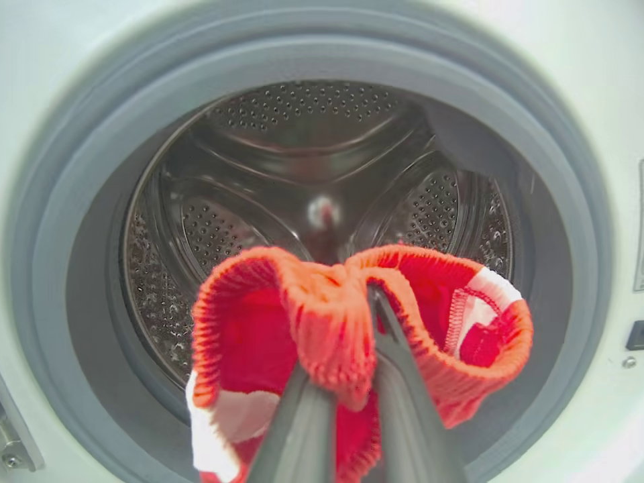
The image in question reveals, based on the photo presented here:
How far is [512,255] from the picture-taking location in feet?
0.623

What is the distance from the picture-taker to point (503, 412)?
20.3cm

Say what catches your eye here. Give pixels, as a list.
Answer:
- steel drum [323, 153]
- clothes [269, 335]

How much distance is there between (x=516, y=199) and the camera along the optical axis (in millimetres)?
175

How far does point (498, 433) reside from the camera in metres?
0.207
